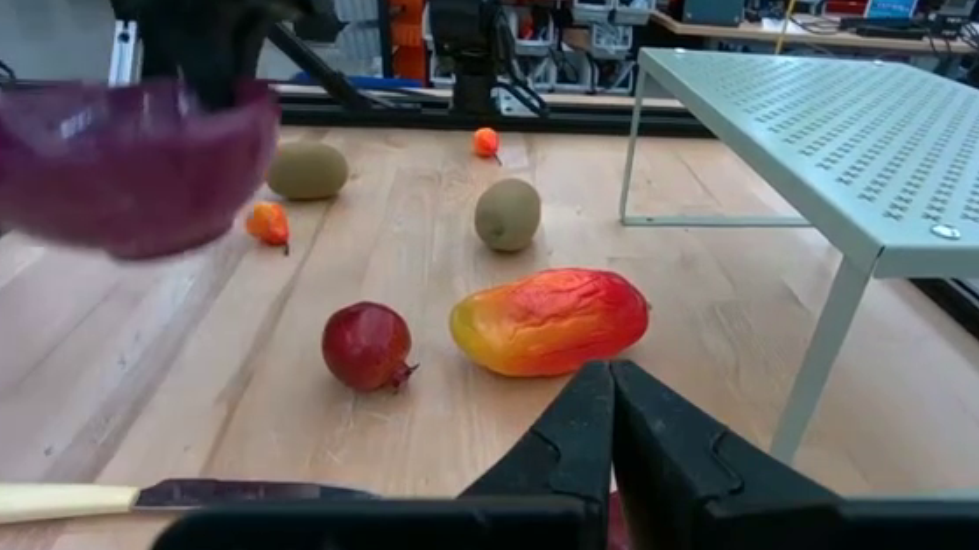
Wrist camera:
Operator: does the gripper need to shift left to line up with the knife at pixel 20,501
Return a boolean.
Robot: true
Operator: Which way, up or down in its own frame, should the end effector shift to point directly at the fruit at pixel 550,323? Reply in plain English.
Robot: In the gripper's own frame, pointing straight at the fruit at pixel 550,323 requires the gripper to move down.
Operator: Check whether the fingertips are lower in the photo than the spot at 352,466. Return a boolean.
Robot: False.
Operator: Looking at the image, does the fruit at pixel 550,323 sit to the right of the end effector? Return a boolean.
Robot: false
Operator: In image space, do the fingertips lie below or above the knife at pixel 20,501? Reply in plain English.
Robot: The fingertips appear above the knife at pixel 20,501 in the 2D image.
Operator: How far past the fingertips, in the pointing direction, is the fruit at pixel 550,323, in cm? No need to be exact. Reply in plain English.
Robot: In the gripper's forward direction, the gap from the tips to the fruit at pixel 550,323 measures 20 centimeters.
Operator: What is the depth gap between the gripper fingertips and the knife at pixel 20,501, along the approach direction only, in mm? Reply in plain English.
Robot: Looking down the gripper's axis, the fingertips are behind the knife at pixel 20,501 by 98 millimeters.
